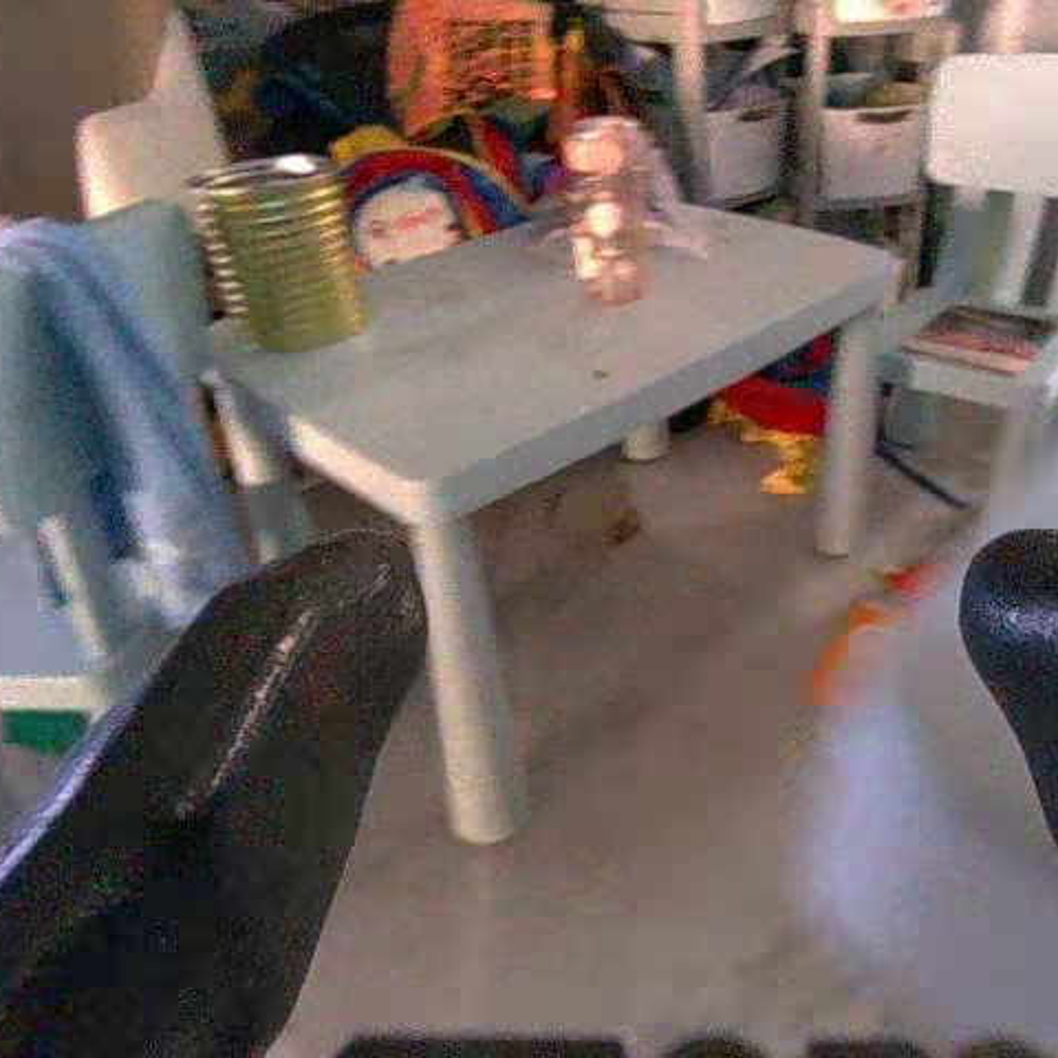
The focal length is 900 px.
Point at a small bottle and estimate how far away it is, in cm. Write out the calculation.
Location: (605, 148)
Endpoints: (603, 117), (607, 300)
Size in the image = sqrt((607 - 603)^2 + (300 - 117)^2) = 183 px
Real size: about 18.5 cm
Distance = focal length * real size / size in the image = 900 * 18.5 / 183 = 91.0 cm
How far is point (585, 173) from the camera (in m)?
0.93
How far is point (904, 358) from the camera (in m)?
1.25
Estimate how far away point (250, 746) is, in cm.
6.5
